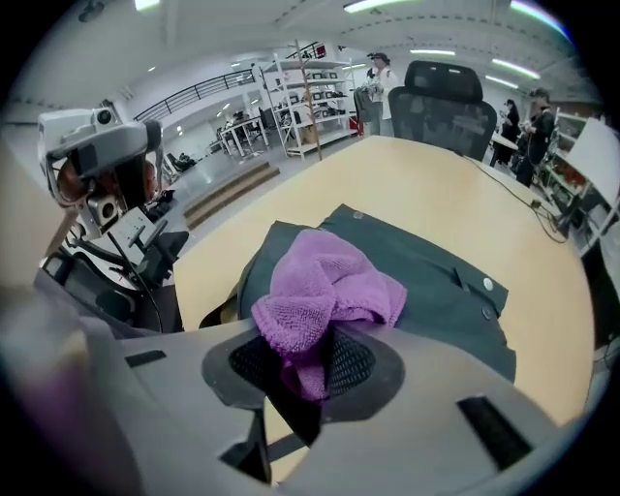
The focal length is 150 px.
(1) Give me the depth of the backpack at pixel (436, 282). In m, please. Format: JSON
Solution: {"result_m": 0.148}
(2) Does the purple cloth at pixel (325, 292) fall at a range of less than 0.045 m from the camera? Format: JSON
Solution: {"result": false}
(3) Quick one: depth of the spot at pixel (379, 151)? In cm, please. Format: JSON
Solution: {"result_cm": 47.0}
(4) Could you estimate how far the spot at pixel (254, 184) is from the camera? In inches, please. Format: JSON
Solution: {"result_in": 90.2}
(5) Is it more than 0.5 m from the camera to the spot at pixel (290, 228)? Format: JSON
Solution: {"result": false}
